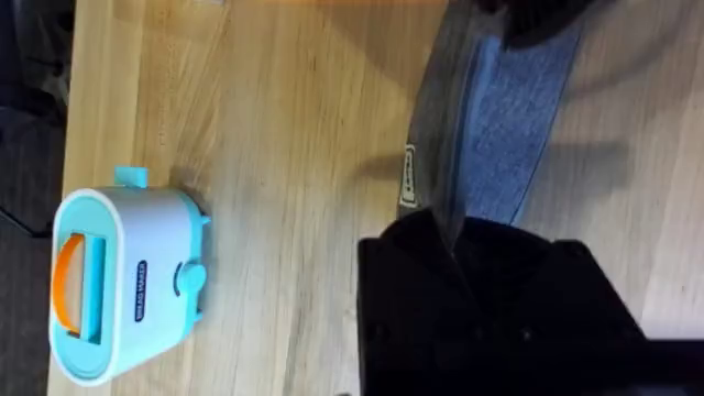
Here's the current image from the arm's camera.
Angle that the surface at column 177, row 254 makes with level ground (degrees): 89°
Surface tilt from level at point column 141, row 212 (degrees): 88°
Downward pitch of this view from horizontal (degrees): 71°
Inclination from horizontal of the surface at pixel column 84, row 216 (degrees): 3°
